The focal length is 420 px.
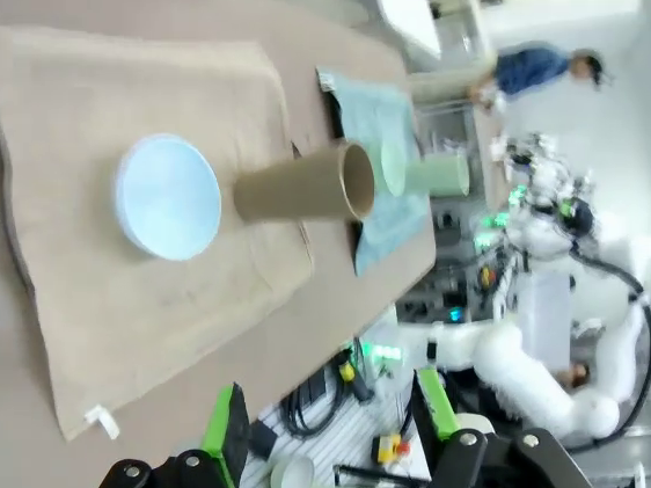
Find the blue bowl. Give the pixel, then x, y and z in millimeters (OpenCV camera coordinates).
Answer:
(168, 197), at (-154, -46, 393)

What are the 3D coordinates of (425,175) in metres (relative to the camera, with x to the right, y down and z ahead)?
(0.216, -0.146, 0.881)

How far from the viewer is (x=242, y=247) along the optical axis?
0.546m

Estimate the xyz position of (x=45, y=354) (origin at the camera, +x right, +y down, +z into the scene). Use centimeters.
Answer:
(-24.9, 9.9, 30.9)

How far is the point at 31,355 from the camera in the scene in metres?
0.297

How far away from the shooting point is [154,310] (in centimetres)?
42.1

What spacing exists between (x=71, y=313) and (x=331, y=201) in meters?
0.289

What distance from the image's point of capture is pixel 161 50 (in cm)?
44.4

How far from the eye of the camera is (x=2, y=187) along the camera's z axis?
281 millimetres

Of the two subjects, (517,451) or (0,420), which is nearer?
(517,451)

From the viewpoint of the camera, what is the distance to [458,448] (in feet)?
0.299

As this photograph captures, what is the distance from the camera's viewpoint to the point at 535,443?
0.279 ft

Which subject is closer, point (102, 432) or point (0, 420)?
point (0, 420)

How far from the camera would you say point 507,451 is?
0.299 ft

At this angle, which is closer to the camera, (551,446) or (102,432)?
(551,446)

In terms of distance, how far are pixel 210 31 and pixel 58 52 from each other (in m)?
0.265

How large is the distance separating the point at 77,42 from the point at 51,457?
1.346 feet

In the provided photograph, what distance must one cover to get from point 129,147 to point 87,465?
332 mm
